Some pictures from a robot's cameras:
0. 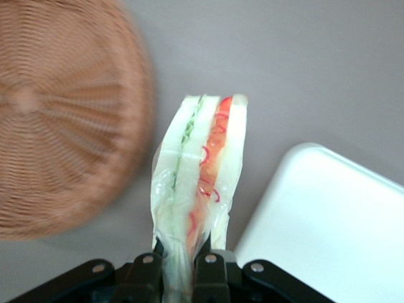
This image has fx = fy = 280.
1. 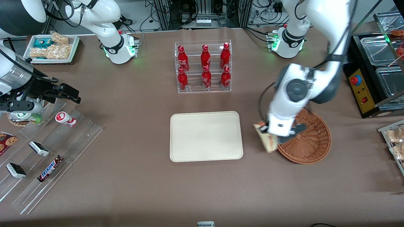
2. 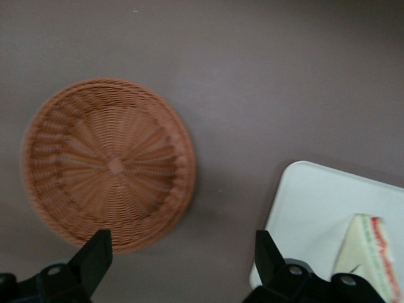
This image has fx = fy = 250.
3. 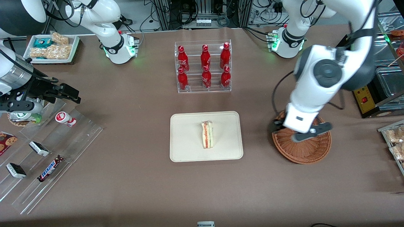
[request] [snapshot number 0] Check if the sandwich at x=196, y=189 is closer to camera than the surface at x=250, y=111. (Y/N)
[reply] Y
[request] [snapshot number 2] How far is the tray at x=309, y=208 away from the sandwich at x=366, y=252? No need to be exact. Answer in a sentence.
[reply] The Euclidean distance from the tray at x=309, y=208 to the sandwich at x=366, y=252 measures 11 centimetres.
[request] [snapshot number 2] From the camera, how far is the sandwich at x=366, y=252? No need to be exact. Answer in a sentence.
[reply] The distance from the camera to the sandwich at x=366, y=252 is 42 centimetres.
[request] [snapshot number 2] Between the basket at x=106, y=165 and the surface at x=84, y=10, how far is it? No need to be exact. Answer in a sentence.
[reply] Taking depth into account, the surface at x=84, y=10 and the basket at x=106, y=165 are 28 centimetres apart.
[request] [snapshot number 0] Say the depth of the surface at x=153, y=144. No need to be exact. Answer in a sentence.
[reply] The depth at the surface at x=153, y=144 is 33 centimetres.
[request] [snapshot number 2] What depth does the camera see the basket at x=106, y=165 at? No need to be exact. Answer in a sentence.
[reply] The range from the camera to the basket at x=106, y=165 is 45 centimetres.
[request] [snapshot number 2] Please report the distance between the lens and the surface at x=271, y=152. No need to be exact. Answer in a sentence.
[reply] The surface at x=271, y=152 is at a depth of 45 centimetres.
